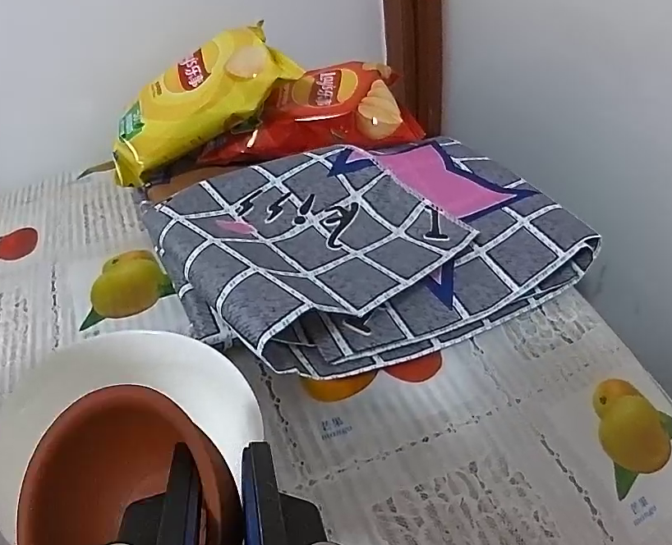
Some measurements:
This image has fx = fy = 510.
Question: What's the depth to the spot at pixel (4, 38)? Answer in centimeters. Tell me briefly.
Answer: It's roughly 39.2 centimetres from the lens.

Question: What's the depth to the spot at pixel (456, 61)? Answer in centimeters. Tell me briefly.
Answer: It's roughly 56.1 centimetres from the lens.

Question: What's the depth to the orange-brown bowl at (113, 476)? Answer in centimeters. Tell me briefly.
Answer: It's roughly 11.8 centimetres from the lens.

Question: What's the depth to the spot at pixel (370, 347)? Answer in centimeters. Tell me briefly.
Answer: It's roughly 26.6 centimetres from the lens.

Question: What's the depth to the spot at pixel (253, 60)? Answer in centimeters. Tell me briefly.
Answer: It's roughly 38.7 centimetres from the lens.

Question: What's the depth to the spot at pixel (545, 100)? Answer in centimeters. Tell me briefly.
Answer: It's roughly 45.7 centimetres from the lens.

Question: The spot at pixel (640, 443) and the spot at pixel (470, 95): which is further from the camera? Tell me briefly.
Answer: The spot at pixel (470, 95) is further away.

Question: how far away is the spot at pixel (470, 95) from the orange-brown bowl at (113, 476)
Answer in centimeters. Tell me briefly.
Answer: It comes to 56.4 centimetres.

